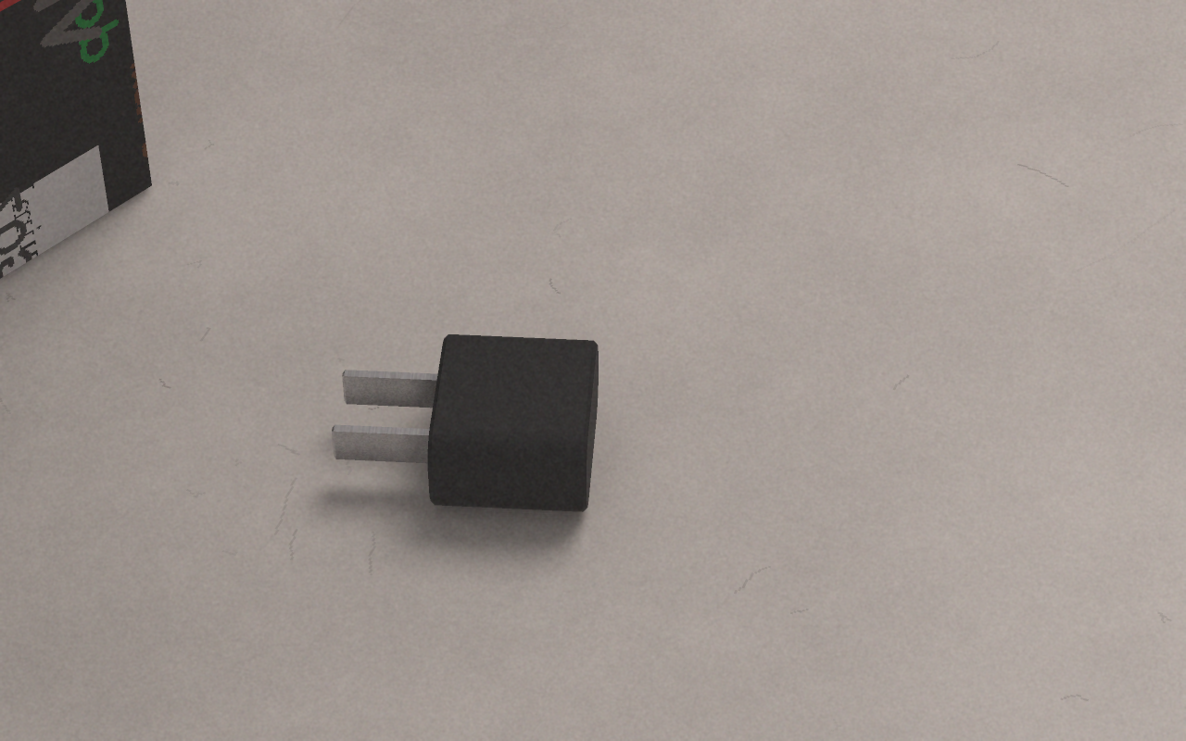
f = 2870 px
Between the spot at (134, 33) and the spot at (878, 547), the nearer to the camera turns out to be the spot at (878, 547).
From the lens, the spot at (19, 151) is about forty-nine centimetres away.
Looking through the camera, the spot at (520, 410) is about forty-five centimetres away.
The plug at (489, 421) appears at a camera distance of forty-five centimetres.
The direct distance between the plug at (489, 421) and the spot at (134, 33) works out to fourteen centimetres.
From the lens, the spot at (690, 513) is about forty-six centimetres away.
